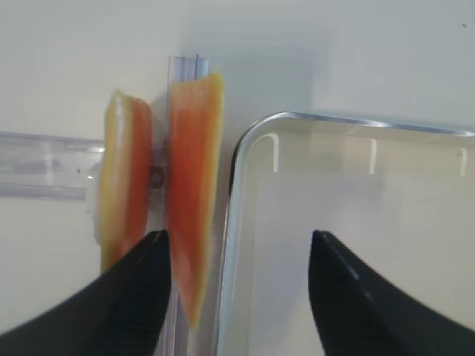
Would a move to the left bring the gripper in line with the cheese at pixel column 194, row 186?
Yes
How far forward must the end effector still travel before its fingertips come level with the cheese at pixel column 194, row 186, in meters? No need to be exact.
0.01
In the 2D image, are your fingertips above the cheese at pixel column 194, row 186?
No
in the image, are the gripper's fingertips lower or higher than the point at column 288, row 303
Higher
